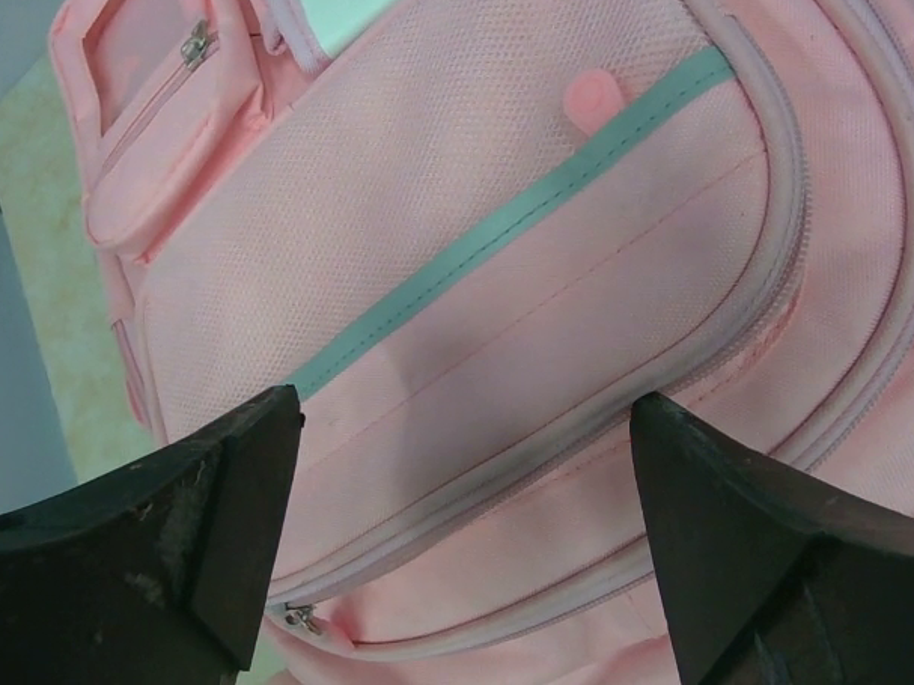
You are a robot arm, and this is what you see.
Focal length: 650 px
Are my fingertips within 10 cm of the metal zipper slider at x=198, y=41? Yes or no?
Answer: No
